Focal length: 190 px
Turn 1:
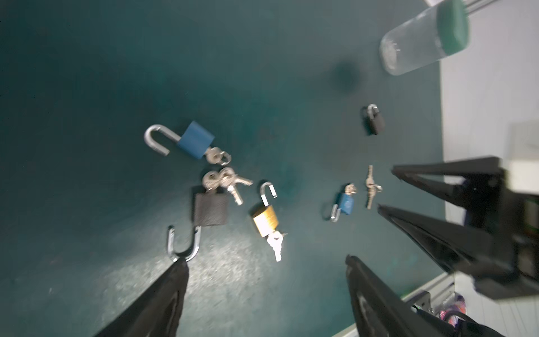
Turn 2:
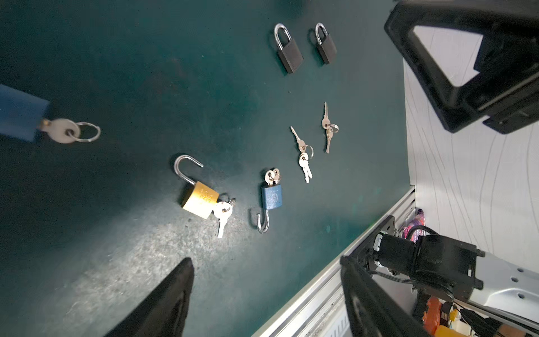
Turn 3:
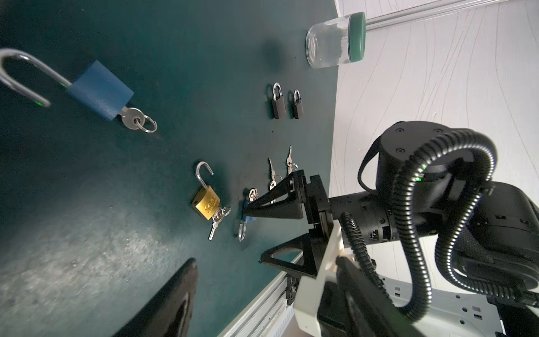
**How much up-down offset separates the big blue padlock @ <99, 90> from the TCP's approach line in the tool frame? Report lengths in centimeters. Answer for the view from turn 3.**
7.2 up

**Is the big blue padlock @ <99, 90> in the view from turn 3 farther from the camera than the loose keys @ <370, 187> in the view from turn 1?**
no

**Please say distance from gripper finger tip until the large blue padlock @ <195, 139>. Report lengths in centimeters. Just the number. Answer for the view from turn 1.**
12.5

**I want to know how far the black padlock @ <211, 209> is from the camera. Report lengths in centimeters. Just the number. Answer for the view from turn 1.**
18.0

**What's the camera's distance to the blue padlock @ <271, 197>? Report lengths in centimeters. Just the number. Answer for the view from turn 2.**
21.9

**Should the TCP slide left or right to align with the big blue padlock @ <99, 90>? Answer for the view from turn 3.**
left

